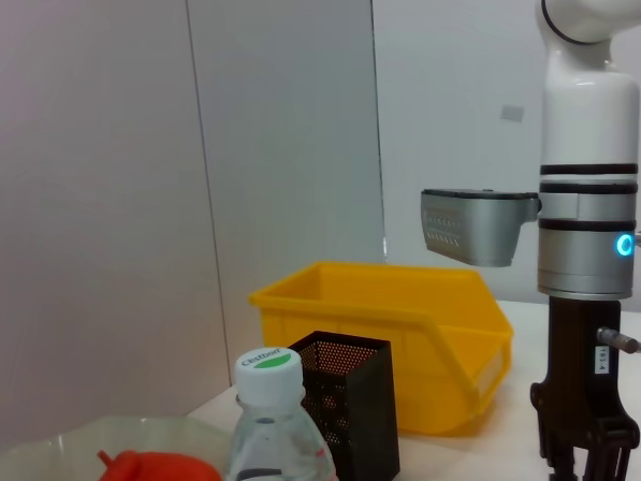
Operator: quick q: the spot at [497, 217] farther from cam than the spot at [492, 478]?
Robot: No.
Operator: How far does the camera sit from the spot at [301, 230]?
Robot: Maybe 82.1 cm.
Operator: in the picture how much farther away the spot at [236, 302] is than the spot at [341, 465]
Robot: Around 24.2 cm deeper.
Operator: Between the spot at [513, 168] and the spot at [139, 236], which is further from where the shot was taken?
Robot: The spot at [513, 168].
Operator: If you measured straight from the spot at [341, 465] to the spot at [236, 302] with a ruler, what would you get?
Robot: Somewhere around 28.1 cm.
